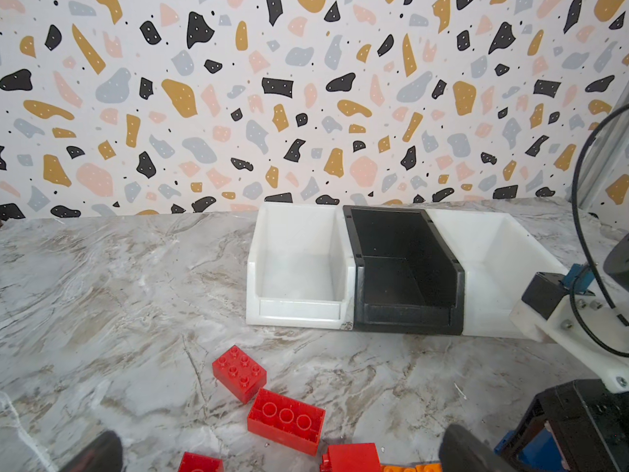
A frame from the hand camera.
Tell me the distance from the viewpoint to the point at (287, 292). 43.3 cm
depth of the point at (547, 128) 71.4 cm
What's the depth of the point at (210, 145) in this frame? 57.0 cm
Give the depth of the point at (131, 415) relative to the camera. 27.3 cm
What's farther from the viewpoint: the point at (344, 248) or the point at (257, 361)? The point at (344, 248)
